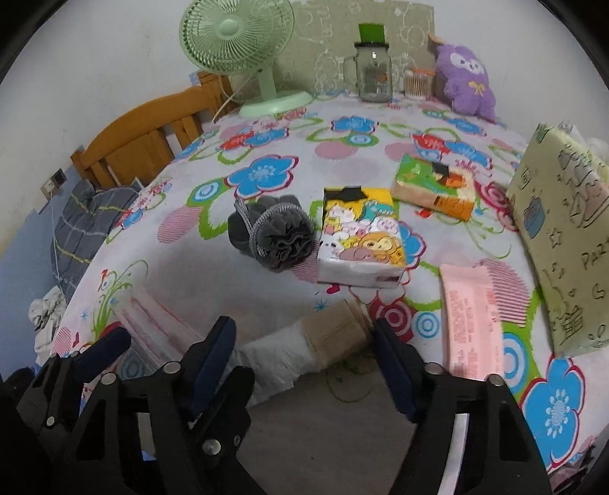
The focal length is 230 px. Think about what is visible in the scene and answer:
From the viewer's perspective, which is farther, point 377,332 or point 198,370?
point 377,332

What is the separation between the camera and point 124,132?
0.592 meters

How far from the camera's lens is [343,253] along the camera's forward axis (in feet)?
0.425

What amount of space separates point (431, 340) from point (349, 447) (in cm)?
7.4

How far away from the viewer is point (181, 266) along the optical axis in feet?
0.595

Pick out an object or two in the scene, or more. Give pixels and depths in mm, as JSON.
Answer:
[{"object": "floral-clothed table", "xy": [343, 438], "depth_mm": 91}]

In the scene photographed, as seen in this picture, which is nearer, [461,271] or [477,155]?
[461,271]

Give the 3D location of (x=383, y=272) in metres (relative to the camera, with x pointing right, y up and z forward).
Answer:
(0.046, -0.007, 0.128)

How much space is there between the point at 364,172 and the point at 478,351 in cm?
19.4

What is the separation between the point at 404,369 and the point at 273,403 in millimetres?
73

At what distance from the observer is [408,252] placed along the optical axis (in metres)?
0.155

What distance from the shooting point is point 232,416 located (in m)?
0.075

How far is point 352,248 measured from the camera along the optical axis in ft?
0.430

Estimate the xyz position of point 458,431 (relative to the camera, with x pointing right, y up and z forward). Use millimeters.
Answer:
(82, -89, 78)

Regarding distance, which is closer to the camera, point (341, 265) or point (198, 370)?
point (198, 370)

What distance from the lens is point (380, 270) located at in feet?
0.417

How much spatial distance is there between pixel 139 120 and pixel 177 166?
0.543m

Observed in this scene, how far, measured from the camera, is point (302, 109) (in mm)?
407
